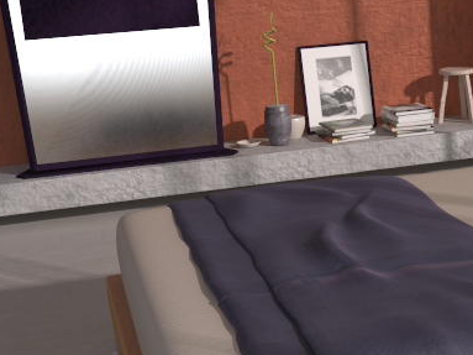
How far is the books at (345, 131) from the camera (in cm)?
677.1
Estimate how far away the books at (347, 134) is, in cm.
678.9
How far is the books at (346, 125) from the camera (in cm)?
677.0
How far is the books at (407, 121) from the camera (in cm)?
685.6
